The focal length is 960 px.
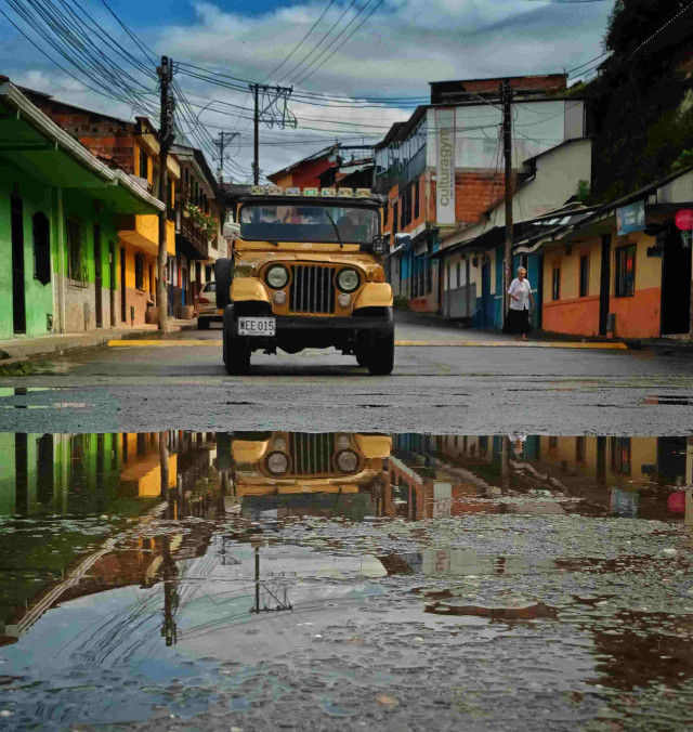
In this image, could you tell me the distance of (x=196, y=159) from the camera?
47656mm

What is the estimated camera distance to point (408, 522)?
3.69 m

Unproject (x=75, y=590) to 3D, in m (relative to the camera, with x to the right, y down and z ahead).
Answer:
(-0.76, 0.63, 2.70)

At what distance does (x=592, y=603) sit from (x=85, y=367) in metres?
12.1

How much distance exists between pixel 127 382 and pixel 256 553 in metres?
8.29

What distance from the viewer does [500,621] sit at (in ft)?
8.02

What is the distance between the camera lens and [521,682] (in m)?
2.02

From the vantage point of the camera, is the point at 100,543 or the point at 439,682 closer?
the point at 439,682

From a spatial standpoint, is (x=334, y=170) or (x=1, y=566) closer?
(x=1, y=566)

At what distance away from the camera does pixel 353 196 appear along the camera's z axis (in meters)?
13.6

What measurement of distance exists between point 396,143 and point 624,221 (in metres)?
35.2

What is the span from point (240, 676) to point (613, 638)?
2.97ft

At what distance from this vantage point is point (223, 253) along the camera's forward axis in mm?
67250

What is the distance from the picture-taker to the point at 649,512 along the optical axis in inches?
156

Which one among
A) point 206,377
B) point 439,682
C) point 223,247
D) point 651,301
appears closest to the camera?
point 439,682

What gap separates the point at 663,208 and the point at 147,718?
72.7 feet

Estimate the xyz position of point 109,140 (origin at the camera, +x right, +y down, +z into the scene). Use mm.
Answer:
(-8601, -8207, 35000)

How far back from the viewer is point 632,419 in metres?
7.60

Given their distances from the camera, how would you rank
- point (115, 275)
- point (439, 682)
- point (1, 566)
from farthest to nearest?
point (115, 275), point (1, 566), point (439, 682)

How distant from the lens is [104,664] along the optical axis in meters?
2.12

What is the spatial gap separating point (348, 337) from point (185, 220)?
35.9 meters

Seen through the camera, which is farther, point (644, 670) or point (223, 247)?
point (223, 247)

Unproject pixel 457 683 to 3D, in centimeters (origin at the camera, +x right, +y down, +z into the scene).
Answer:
(23, 66, 201)
